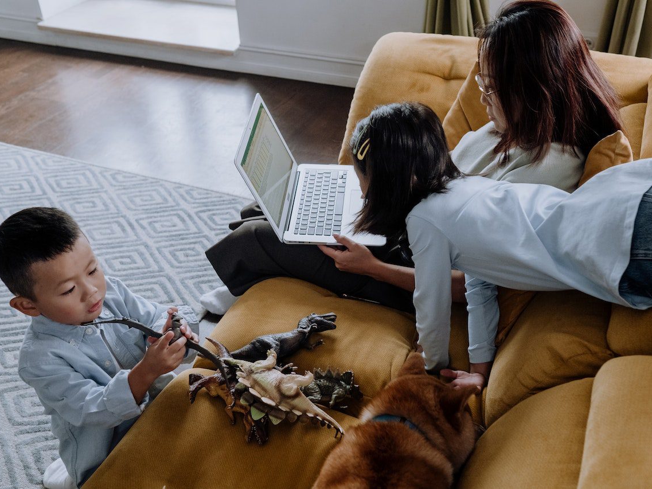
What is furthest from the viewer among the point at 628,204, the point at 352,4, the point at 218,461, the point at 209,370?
the point at 352,4

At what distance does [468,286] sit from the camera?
150 cm

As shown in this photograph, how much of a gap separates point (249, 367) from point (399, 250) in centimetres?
61

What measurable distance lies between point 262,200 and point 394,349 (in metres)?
0.55

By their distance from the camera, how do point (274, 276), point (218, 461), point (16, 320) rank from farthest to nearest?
point (16, 320) → point (274, 276) → point (218, 461)

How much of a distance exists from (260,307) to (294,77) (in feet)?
8.56

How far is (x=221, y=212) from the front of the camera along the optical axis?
2679 mm

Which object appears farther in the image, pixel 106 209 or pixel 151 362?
pixel 106 209

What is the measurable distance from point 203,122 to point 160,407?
236cm

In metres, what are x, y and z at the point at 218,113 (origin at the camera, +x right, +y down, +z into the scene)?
(-0.65, -0.80, 3.52)

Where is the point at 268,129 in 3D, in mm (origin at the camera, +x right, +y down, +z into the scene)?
(-186, -374, 1882)

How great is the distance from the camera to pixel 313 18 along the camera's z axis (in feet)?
12.0

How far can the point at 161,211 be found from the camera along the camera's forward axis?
269 centimetres

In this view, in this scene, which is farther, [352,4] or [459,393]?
[352,4]

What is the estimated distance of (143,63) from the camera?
4112 millimetres

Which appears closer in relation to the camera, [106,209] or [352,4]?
[106,209]

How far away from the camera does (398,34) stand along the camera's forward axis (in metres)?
2.28

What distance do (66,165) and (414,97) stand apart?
6.30ft

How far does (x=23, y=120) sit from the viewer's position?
345 centimetres

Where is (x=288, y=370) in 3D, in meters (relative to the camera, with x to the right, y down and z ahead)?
(-0.09, 0.31, 1.43)

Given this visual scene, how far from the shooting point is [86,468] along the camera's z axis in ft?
4.56

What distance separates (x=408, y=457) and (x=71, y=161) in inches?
103

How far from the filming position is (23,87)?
3.82 m
